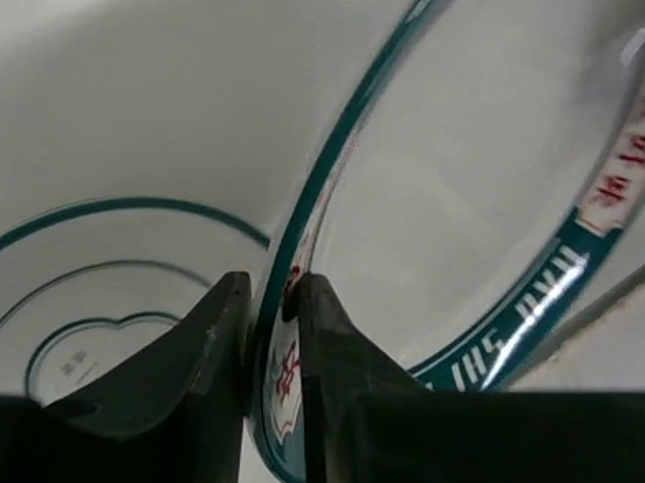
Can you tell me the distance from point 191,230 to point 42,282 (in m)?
0.067

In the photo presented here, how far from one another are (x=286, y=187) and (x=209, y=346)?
0.715 feet

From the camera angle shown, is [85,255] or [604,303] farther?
[604,303]

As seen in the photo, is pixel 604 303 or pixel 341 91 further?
pixel 604 303

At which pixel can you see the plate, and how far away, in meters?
(596, 212), 0.243 meters

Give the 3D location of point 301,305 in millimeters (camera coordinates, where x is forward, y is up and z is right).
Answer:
(123, -12, -4)

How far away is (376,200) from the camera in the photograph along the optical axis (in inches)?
8.07

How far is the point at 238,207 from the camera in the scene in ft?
0.994

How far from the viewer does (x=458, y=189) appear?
0.222 metres

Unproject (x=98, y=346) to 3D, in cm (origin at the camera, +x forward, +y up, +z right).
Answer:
(28.3, -4.6, -9.9)

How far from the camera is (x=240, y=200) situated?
0.303m

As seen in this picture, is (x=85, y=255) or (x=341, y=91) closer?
(x=85, y=255)

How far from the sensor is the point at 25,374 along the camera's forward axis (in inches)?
10.73

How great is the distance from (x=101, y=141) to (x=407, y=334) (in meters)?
0.147

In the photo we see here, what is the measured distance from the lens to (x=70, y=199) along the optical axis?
0.869 ft

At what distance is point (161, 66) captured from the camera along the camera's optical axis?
0.268m

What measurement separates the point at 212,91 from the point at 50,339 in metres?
0.128

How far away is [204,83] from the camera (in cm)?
27.8
